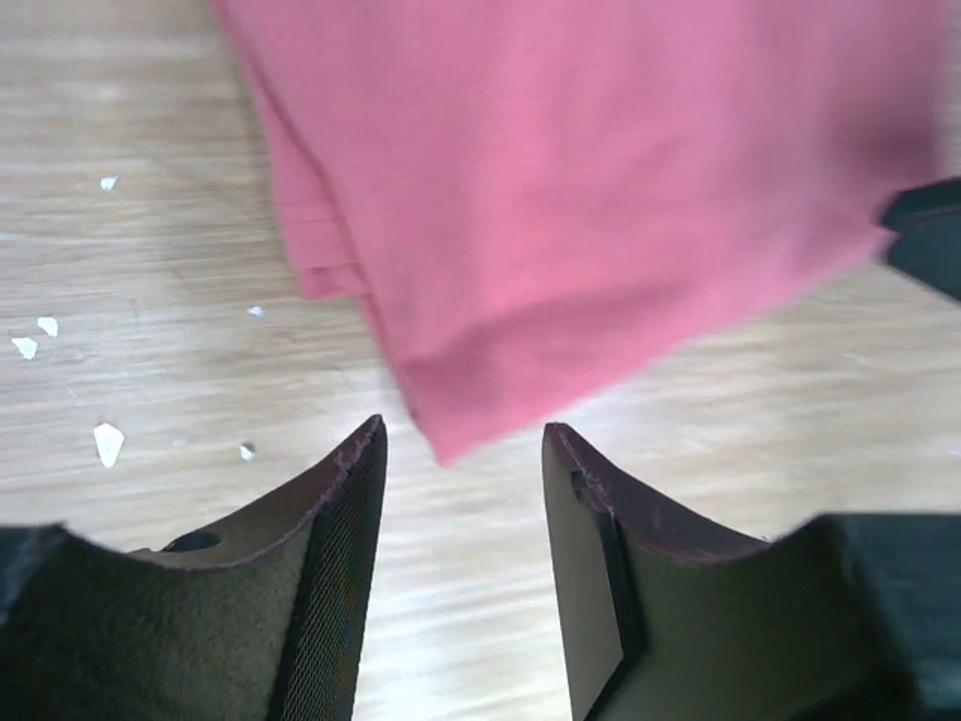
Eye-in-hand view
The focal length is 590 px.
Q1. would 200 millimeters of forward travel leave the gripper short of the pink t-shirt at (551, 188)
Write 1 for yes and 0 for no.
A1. 0

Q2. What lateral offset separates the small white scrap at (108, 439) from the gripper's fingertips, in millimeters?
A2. left: 130

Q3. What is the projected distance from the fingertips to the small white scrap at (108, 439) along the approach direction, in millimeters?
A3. 32

